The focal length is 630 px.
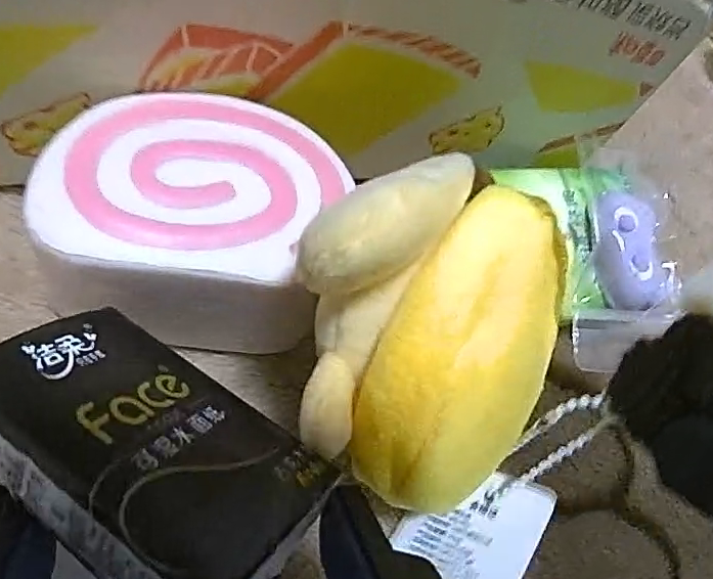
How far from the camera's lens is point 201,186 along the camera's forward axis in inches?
5.43

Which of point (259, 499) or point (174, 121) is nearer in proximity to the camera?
point (259, 499)

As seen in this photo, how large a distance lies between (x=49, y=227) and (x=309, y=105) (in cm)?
8.0

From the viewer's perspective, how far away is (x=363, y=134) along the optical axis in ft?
0.62

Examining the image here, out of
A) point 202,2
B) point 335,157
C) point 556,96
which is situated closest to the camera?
point 202,2

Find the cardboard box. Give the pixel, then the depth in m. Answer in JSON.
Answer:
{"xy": [250, 19], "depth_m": 0.136}

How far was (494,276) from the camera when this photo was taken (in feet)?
0.38

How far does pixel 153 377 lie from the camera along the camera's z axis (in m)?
0.11

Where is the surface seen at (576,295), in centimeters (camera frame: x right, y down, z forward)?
(7.1, 0.1, 19.3)

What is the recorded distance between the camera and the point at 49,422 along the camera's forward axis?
3.72 inches

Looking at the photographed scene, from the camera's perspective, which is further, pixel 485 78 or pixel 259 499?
pixel 485 78

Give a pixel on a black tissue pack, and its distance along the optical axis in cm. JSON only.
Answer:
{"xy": [142, 464], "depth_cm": 9.7}

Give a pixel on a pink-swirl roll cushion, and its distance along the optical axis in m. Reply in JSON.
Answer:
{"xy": [188, 219], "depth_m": 0.134}

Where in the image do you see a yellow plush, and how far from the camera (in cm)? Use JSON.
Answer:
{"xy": [434, 347], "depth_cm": 11.1}

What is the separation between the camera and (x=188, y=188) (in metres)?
0.14

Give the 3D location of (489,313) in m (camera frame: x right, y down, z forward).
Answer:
(0.025, 0.004, 0.114)

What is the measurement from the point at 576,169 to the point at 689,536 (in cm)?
15.0

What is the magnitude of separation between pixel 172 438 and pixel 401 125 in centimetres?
12.1

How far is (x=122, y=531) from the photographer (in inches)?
3.36

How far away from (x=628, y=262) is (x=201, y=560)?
160 mm

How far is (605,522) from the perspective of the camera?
202 millimetres
